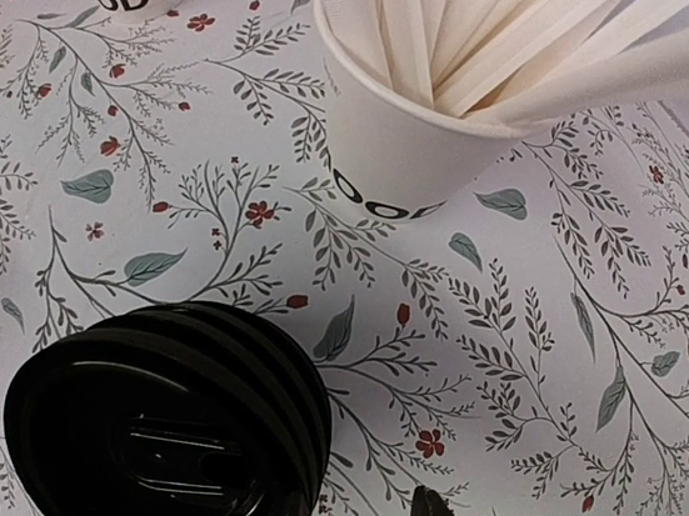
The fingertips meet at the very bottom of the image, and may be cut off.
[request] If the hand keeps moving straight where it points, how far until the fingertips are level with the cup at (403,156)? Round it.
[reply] Around 0.07m to go.
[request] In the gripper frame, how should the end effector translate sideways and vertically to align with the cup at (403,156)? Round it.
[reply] It's 0.02m right and 0.07m up in the gripper's frame.
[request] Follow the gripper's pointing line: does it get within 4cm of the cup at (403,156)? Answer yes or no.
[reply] no
